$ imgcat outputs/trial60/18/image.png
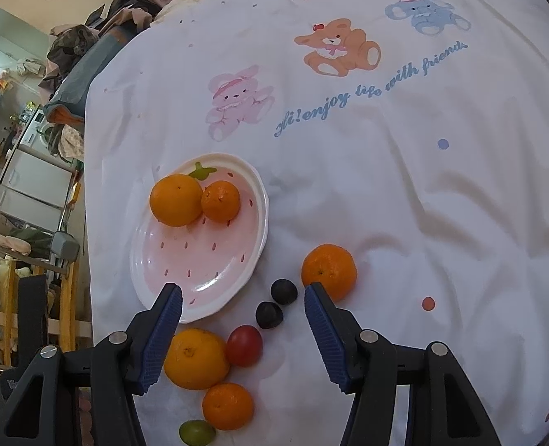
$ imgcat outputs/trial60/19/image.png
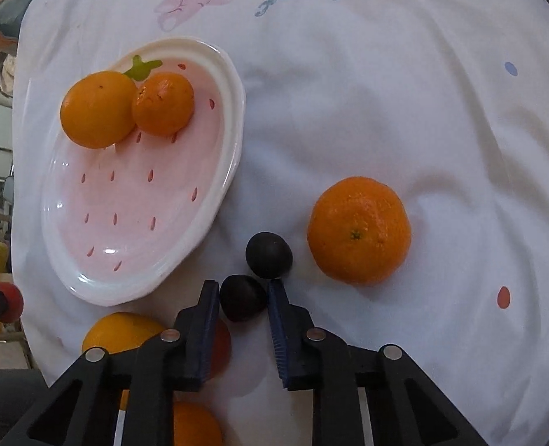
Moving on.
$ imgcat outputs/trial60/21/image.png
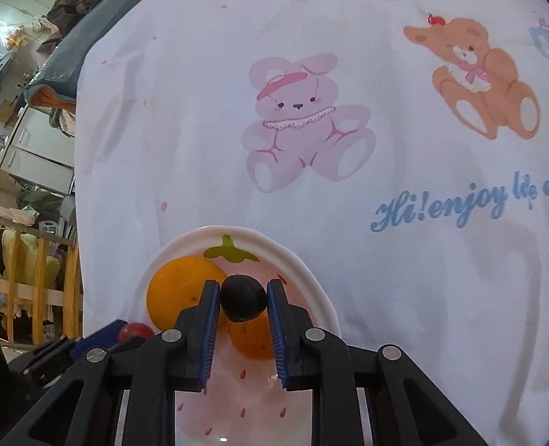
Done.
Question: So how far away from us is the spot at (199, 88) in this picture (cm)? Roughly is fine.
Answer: 26 cm.

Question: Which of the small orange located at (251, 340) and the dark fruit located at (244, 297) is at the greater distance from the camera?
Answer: The small orange.

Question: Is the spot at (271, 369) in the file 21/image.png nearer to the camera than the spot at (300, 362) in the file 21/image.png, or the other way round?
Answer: The spot at (300, 362) in the file 21/image.png.

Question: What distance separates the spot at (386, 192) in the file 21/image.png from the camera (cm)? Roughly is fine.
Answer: 15 cm.

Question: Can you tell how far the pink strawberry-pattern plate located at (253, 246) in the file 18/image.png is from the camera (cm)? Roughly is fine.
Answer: 23 cm.

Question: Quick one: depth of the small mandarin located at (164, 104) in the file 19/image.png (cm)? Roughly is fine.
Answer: 13 cm.

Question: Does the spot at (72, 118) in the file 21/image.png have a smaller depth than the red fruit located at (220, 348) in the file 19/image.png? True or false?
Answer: False.

